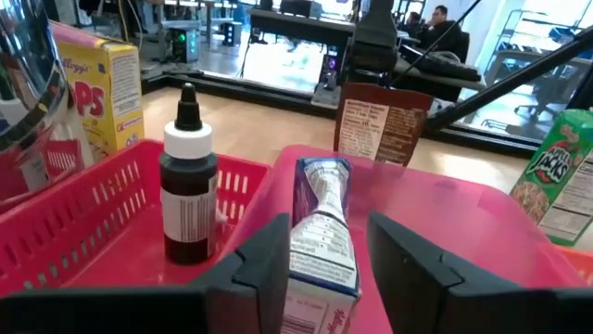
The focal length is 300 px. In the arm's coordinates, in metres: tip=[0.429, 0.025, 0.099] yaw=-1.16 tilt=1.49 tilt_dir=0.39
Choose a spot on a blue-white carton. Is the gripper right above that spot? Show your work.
Blue-white carton: at (319, 236)
Going straight down, the gripper lands at: (312, 281)
Error right in the picture ≈ 0.002 m
Error up in the picture ≈ 0.020 m
Picture right, in the arm's axes = (cos(yaw), sin(yaw)) = (cos(-1.16), sin(-1.16)) = (0.399, -0.917)
Picture up, in the arm's axes = (-sin(yaw), cos(yaw)) = (0.917, 0.399)
Move = error right · picture right + error up · picture up = 0.002 · (0.399, -0.917) + 0.020 · (0.917, 0.399) = (0.019, 0.006) m
New position = tip + move = (0.429, 0.025) + (0.019, 0.006) = (0.448, 0.031) m
Length of the move = √(0.019² + 0.006²) = 0.01992 m
Lined up (within 0.02 m)? 0.01992 < 0.02, so yes
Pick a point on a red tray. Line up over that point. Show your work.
Red tray: at (482, 200)
Going straight down, the gripper lands at: (312, 281)
Error right in the picture ≈ 0.150 m
Error up in the picture ≈ 0.121 m
Picture right, in the arm's axes = (cos(yaw), sin(yaw)) = (cos(-1.16), sin(-1.16)) = (0.399, -0.917)
Picture up, in the arm's axes = (-sin(yaw), cos(yaw)) = (0.917, 0.399)
Move = error right · picture right + error up · picture up = 0.150 · (0.399, -0.917) + 0.121 · (0.917, 0.399) = (0.171, -0.089) m
New position = tip + move = (0.429, 0.025) + (0.171, -0.089) = (0.600, -0.064) m
Length of the move = √(0.171² + (-0.089)²) = 0.193 m
Lined up before the move (within 0.02 m)? 0.193 ≥ 0.02, so no
